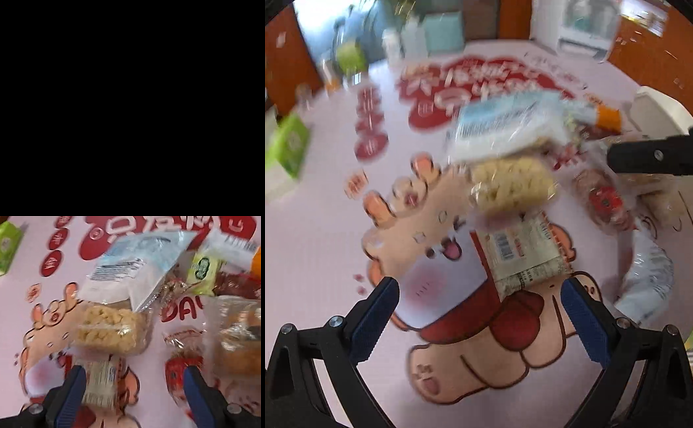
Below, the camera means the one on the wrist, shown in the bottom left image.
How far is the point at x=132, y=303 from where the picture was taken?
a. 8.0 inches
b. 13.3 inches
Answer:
a
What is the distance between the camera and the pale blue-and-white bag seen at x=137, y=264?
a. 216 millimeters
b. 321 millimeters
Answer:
a
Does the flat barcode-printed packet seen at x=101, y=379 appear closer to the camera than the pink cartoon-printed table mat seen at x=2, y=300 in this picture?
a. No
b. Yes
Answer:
b
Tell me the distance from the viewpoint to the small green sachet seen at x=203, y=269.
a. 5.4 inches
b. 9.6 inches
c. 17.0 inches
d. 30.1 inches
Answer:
b
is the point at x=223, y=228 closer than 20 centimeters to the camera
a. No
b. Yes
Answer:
a
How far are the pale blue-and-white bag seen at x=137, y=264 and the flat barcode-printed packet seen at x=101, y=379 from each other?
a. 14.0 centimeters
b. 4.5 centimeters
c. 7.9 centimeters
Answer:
a
